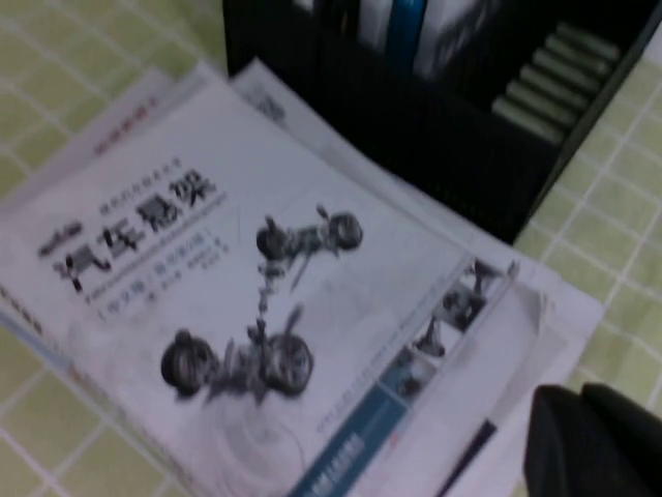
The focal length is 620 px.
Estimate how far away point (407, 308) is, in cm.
33.6
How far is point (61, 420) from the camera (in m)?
0.331
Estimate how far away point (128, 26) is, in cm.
49.8
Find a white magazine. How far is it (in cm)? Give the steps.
Position in the image: (385, 282)
Edges: (53, 187), (464, 444)
Size in the image = sqrt((464 - 53)**2 + (444 - 187)**2) = 485 px
True size ~ 25.8 cm
Distance from the camera = focal length * true size / size in the image = 620 * 25.8 / 485 = 33.0 cm
